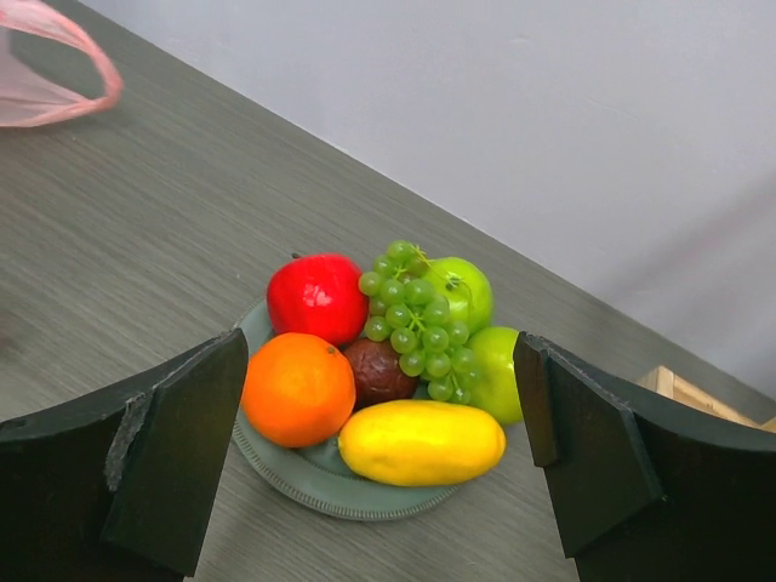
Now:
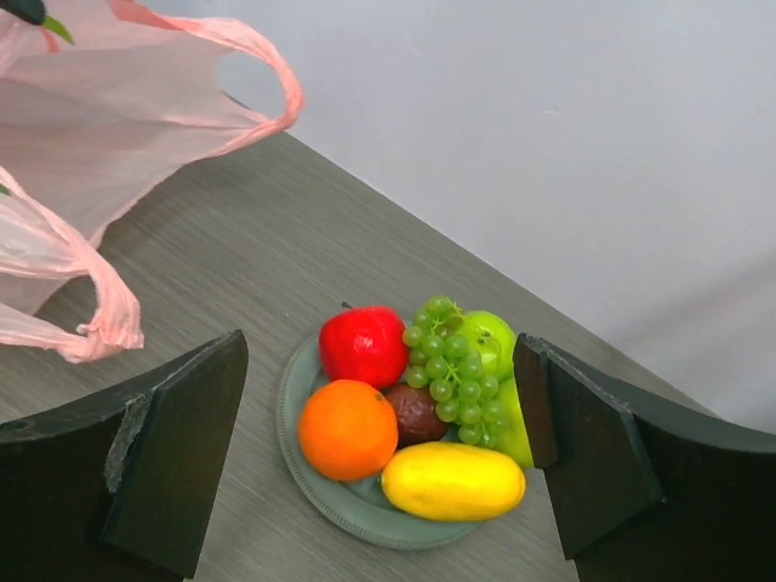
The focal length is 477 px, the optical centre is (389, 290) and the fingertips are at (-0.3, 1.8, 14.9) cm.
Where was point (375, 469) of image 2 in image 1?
[330, 432]
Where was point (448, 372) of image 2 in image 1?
[411, 321]
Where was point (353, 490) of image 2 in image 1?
[310, 459]
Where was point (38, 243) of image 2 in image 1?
out of view
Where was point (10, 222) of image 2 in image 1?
out of view
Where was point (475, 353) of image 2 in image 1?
[442, 298]
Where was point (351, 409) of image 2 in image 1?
[299, 365]
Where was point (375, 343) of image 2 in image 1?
[327, 292]
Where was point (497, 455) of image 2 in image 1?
[472, 411]
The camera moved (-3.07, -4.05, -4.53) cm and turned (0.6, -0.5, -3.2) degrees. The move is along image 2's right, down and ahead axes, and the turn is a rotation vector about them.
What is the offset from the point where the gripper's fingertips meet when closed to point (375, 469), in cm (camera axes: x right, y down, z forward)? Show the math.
Same point in image 1: (330, 432)
Lens distortion: small
Without the rotation = (330, 432) rotated by (-0.6, 0.5, 3.2) degrees = (326, 434)
Parallax in x = 326 - 375 = -49 px
Pixels from centre = 326 - 389 = -63 px
Depth = (focal length * move right - pixels from centre * move ahead) / parallax = (477 * (-3.07) - (-63) * (-4.53)) / (-49) = (-1464.39 - 285.39) / (-49) = -1749.78 / (-49) = 35.7 cm
Right of the camera ~ -1.1 cm
Down from the camera ~ 13.6 cm
Offset = (right, down, depth) - fingertips = (-1.1, 13.6, 35.7) - (-0.3, 1.8, 14.9) = (-0.8, 11.8, 20.8) cm
Between the fingers? no
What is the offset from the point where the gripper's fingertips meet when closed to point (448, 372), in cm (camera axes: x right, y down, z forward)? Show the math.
Same point in image 1: (411, 321)
Lens distortion: small
Without the rotation = (411, 321) rotated by (-0.6, 0.5, 3.2) degrees = (413, 327)
Parallax in y = 327 - 372 = -45 px
Pixels from centre = 327 - 290 = 37 px
Depth = (focal length * move down - pixels from centre * move ahead) / parallax = (477 * (-4.05) - 37 * (-4.53)) / (-45) = (-1931.85 - (-167.61)) / (-45) = -1764.24 / (-45) = 39.2 cm
Right of the camera = (x - centre x) * depth / focal length = (448 - 389) * 39.2 / 477 = 4.8 cm
Down from the camera = (y - centre y) * depth / focal length = (372 - 290) * 39.2 / 477 = 6.7 cm
Offset = (right, down, depth) - fingertips = (4.8, 6.7, 39.2) - (-0.3, 1.8, 14.9) = (5.1, 4.9, 24.3) cm
Between the fingers? no
